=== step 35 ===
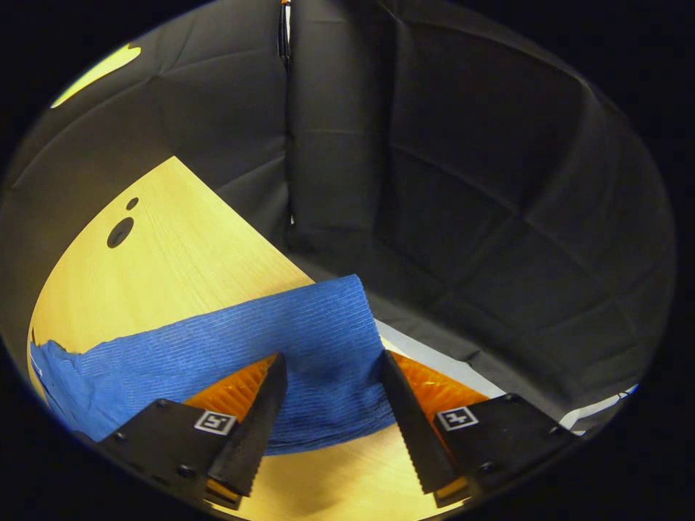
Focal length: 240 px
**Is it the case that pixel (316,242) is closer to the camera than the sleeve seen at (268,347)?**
nope

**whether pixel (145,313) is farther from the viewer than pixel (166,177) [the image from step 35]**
nope

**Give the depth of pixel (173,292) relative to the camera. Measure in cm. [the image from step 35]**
about 14.4 centimetres

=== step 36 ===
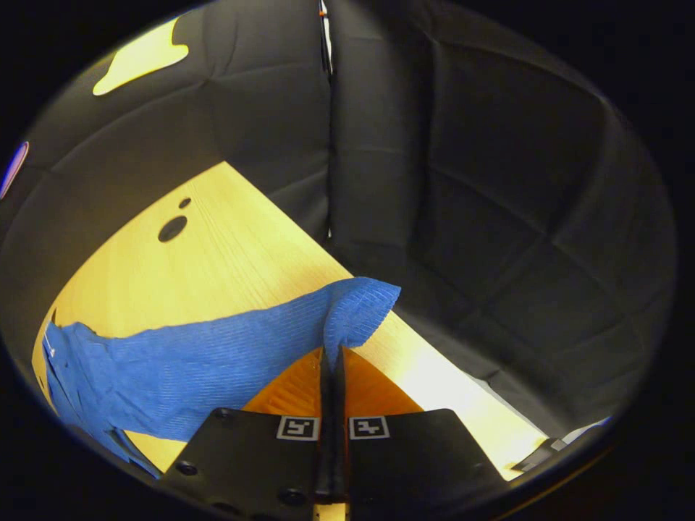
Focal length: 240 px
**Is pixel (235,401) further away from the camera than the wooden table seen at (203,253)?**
nope

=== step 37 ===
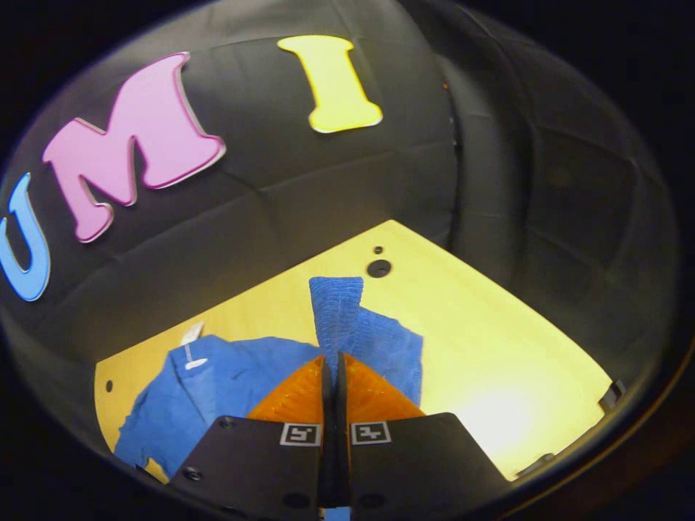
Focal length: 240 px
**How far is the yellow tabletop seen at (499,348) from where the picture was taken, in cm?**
about 25.8 centimetres

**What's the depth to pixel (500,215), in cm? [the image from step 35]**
about 32.5 centimetres

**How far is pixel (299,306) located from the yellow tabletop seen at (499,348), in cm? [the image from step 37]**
about 36.3 centimetres

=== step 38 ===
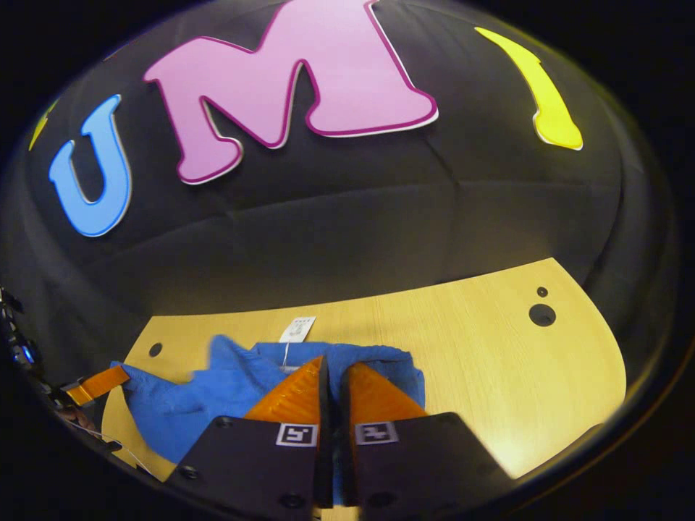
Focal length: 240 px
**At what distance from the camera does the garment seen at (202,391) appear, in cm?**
about 18.5 centimetres

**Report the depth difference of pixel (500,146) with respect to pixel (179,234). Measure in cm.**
about -10.3 centimetres

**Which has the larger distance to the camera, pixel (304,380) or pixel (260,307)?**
pixel (260,307)

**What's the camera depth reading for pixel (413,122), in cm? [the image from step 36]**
about 37.0 centimetres

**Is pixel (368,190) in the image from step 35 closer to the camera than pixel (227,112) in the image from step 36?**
nope

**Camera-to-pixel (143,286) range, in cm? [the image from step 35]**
about 14.5 centimetres

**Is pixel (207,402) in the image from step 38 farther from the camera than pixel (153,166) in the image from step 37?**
nope

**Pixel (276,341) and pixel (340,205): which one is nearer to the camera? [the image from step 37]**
pixel (276,341)

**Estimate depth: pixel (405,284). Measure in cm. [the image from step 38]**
about 43.4 centimetres

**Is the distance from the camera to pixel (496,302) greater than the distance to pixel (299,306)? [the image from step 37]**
nope

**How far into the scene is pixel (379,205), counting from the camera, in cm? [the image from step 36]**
about 58.4 centimetres

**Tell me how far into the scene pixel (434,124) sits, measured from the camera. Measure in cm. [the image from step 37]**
about 45.4 centimetres

